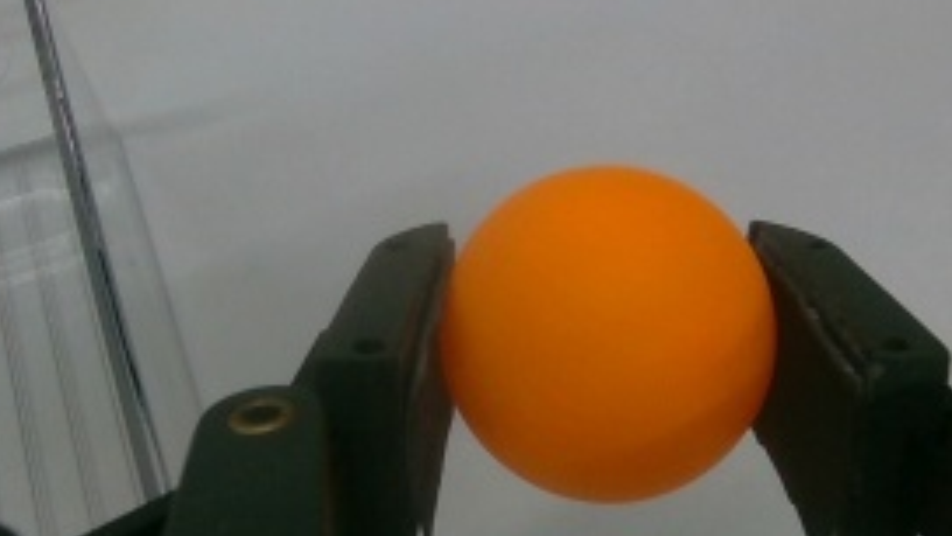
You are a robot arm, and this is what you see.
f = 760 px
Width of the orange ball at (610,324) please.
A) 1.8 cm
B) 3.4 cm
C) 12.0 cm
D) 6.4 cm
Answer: B
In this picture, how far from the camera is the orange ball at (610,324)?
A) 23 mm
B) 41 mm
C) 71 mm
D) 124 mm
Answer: C
